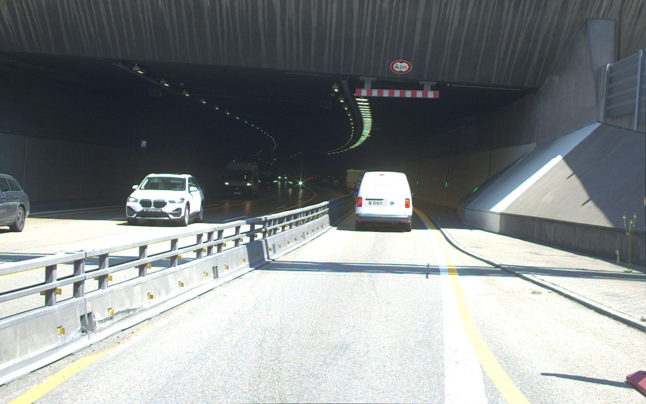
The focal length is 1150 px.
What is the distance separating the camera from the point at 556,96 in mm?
40088

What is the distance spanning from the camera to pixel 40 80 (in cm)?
5181

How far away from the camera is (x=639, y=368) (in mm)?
10252

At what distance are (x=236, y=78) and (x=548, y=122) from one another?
12.3 meters

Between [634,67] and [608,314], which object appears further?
[634,67]

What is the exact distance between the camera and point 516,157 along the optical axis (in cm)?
4750

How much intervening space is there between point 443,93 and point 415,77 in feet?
5.15

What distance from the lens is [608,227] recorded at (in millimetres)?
26419

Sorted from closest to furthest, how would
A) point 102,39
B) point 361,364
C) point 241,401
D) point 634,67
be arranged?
point 241,401 < point 361,364 < point 634,67 < point 102,39

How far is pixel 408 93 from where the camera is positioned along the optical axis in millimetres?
41492

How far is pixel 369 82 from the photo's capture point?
41.8m

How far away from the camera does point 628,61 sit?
128 feet

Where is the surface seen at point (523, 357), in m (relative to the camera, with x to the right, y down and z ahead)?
(1.88, 1.47, 10.67)

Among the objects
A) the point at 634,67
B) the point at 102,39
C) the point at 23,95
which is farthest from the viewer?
the point at 23,95

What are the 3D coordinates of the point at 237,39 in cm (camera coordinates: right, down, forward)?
(-286, -539, 3955)

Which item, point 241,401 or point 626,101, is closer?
point 241,401

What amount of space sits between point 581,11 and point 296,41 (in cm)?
948

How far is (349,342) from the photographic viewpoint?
11.4m

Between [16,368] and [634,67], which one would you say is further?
[634,67]

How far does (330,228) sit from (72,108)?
27205mm

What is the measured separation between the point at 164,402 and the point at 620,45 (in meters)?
31.7

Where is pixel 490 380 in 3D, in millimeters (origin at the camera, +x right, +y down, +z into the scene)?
(1379, 1470, 9368)

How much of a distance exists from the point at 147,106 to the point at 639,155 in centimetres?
4502
